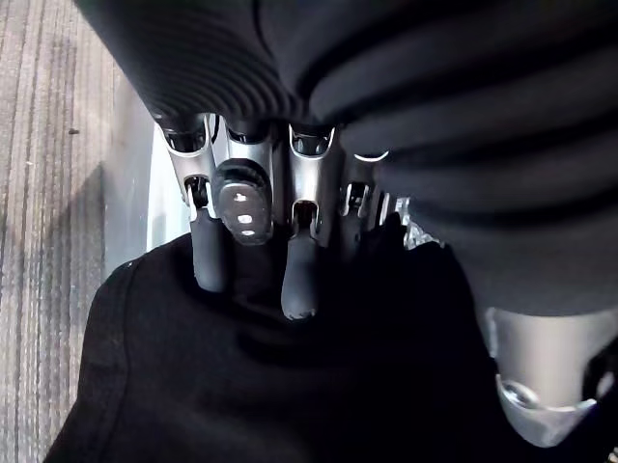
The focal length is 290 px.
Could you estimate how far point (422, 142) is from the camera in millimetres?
59

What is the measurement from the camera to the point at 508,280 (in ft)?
0.208

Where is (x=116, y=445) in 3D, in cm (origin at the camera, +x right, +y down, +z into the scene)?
(-7.3, 7.4, 10.5)

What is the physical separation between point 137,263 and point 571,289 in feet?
0.476

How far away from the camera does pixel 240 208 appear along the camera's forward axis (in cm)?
8.7

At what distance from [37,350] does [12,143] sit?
0.210m

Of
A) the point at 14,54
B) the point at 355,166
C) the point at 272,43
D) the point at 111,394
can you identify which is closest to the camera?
the point at 272,43

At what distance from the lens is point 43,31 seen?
334 millimetres

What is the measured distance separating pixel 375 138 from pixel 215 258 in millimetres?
71

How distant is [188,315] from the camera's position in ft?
0.375

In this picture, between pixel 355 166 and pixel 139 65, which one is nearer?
pixel 139 65

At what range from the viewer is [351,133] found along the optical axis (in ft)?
0.233

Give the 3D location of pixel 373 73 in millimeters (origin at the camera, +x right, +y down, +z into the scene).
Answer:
(11, -32, 57)

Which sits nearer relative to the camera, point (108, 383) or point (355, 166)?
point (355, 166)

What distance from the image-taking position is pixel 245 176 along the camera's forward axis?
0.082 meters

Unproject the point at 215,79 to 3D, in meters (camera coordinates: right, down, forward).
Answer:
(-0.023, -0.037, 0.067)

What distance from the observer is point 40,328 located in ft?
0.895

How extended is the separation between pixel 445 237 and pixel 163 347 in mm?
109

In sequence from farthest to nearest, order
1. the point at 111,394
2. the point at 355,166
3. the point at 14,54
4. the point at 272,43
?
1. the point at 14,54
2. the point at 111,394
3. the point at 355,166
4. the point at 272,43

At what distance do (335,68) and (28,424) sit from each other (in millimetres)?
374

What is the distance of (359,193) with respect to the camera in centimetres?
9.9

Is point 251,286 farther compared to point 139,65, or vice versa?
point 251,286
